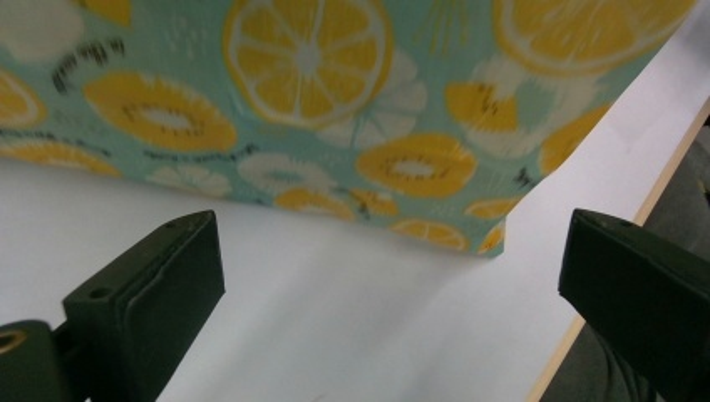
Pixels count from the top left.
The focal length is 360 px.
Looking at this photo, what's the depth of the table seen at x=335, y=327 in cm? Round it.
=> Approx. 21 cm.
From where this photo was taken, how far away is the bag seen at x=335, y=118 in cm? Round it.
=> Approx. 13 cm.
Estimate depth: the spot at x=447, y=386. I need it in cm. Round it.
=> Approx. 22 cm.
Say the depth of the spot at x=503, y=359. I need it in cm. Round it.
=> Approx. 24 cm.
I want to know how far the spot at x=576, y=357 is from the camera. I need it in cm. Round it.
=> Approx. 37 cm.
Do you think the spot at x=488, y=235 or the spot at x=332, y=99 is closer to the camera?
=> The spot at x=332, y=99.
how far away is the spot at x=461, y=92 from the camera in this shot
I need it in cm. Round it.
=> Approx. 12 cm.
Under 77 cm from the camera, the spot at x=561, y=379? (Y/N)
=> Y.
